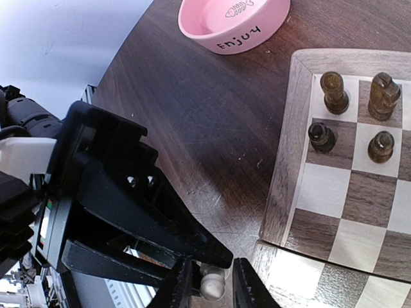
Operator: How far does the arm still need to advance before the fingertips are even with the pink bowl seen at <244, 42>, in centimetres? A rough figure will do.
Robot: 15 cm
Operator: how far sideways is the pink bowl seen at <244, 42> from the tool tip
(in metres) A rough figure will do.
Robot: right 0.03 m
